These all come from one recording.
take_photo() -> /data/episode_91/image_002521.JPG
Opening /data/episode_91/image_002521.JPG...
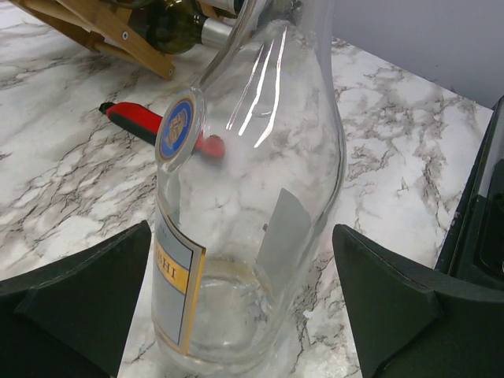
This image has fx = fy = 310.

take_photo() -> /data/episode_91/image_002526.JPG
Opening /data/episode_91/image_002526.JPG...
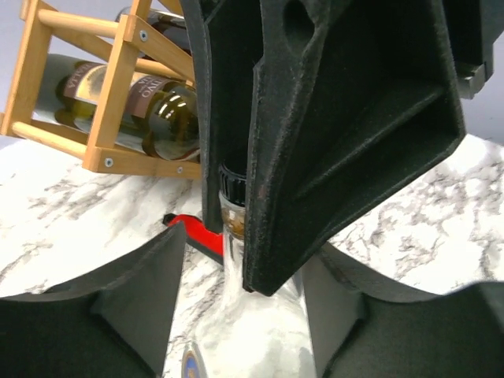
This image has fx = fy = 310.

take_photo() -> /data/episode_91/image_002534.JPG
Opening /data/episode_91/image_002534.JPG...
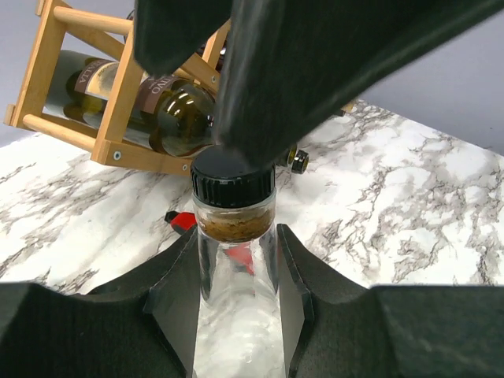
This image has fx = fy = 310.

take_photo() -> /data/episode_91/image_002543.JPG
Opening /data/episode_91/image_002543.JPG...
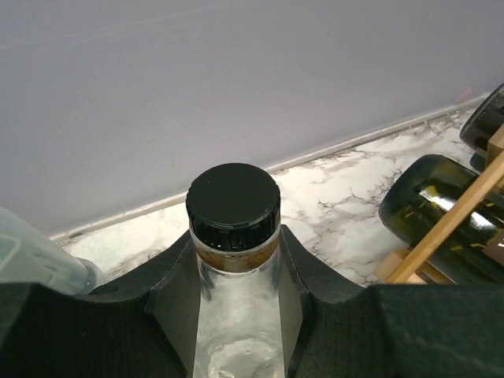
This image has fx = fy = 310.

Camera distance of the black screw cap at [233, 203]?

9.3cm

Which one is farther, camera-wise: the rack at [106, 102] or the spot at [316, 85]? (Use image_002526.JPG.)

the rack at [106, 102]

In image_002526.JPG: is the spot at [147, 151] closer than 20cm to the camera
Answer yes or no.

no

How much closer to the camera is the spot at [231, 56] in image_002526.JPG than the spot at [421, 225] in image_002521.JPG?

21.9cm

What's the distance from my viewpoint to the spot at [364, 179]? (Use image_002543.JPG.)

47.0cm

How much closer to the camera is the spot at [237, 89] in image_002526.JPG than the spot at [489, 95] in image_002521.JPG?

43.9cm

